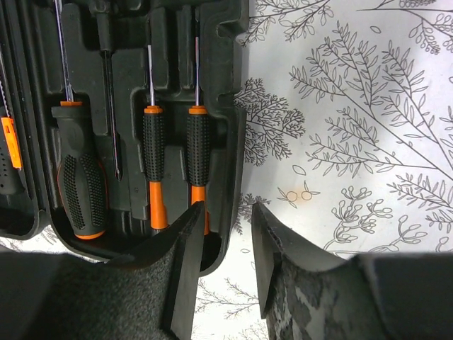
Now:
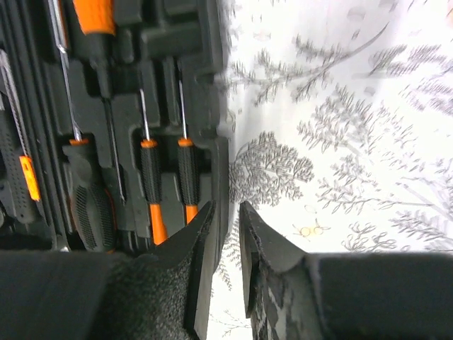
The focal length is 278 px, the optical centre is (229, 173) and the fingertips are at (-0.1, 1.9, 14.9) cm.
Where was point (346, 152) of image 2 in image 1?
[344, 103]
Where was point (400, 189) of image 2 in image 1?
[403, 148]
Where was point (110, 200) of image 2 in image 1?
[103, 174]
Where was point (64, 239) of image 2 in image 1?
[48, 215]
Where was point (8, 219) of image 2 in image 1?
out of view
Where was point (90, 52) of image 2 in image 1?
out of view
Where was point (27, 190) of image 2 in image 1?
[8, 157]
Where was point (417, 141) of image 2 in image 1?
[427, 90]
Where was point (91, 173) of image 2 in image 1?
[83, 141]
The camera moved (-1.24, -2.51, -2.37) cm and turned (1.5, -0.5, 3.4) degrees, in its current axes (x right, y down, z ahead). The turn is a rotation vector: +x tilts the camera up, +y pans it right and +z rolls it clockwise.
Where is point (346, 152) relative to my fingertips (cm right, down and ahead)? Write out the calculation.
Same point in image 1: (344, 103)
Lens distortion: small
With the camera's turn undone = (344, 103) rotated by (-1.5, 0.5, -3.4) degrees = (342, 104)
Parallax in y = 104 - 152 = -48 px
Pixels from centre = 104 - 173 = -69 px
Depth = (focal length * move down - pixels from centre * move ahead) / parallax = (278 * (-2.51) - (-69) * (-2.37)) / (-48) = (-697.78 - 163.53) / (-48) = -861.31 / (-48) = 17.9 cm
Right of the camera = (x - centre x) * depth / focal length = (346 - 229) * 17.9 / 278 = 7.5 cm
Down from the camera = (y - centre y) * depth / focal length = (152 - 173) * 17.9 / 278 = -1.4 cm
Offset = (right, down, depth) - fingertips = (7.5, -1.4, 17.9) - (-0.1, 1.9, 14.9) = (7.6, -3.3, 3.0) cm
Would closing now pinch that exact spot? no
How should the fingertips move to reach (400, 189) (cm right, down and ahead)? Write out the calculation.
Same point in image 1: (403, 148)
Lens distortion: small
With the camera's turn undone = (403, 148) rotated by (-1.5, 0.5, -3.4) degrees = (404, 145)
Parallax in y = 145 - 189 = -44 px
Pixels from centre = 145 - 173 = -28 px
Depth = (focal length * move down - pixels from centre * move ahead) / parallax = (278 * (-2.51) - (-28) * (-2.37)) / (-44) = (-697.78 - 66.36) / (-44) = -764.14 / (-44) = 17.4 cm
Right of the camera ~ 10.9 cm
Down from the camera ~ 1.0 cm
Offset = (right, down, depth) - fingertips = (10.9, 1.0, 17.4) - (-0.1, 1.9, 14.9) = (11.0, -0.9, 2.5) cm
Would closing now pinch that exact spot? no
